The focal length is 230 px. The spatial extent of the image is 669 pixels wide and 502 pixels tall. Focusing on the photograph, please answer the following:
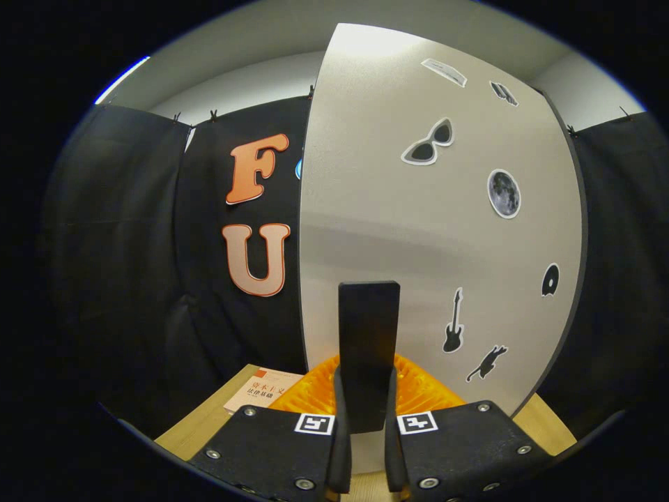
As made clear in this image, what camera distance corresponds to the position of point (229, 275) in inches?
30.74

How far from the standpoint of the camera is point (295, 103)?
73.1 cm

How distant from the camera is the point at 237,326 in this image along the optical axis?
2.585ft

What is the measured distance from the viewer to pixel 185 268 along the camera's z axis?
32.66 inches

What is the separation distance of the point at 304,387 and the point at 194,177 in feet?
3.440

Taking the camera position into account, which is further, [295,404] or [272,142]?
[272,142]

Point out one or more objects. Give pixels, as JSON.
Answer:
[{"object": "light wooden tabletop", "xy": [205, 428]}, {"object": "flat black upright handle", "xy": [368, 321]}, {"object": "shoe cabinet door", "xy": [400, 210]}, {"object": "thin book", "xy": [263, 392]}]

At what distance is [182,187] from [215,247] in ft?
1.305

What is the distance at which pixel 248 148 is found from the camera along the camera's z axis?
0.760m

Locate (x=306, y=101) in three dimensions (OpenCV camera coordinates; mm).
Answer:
(-139, -687, 724)

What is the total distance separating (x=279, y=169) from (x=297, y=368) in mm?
813

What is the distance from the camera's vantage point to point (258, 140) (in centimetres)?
75.2

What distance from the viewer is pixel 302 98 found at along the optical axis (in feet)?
2.386

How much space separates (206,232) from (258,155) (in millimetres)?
389

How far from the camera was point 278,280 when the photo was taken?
0.726m

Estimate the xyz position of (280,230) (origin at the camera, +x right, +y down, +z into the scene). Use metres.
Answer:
(-0.172, -0.075, 0.709)
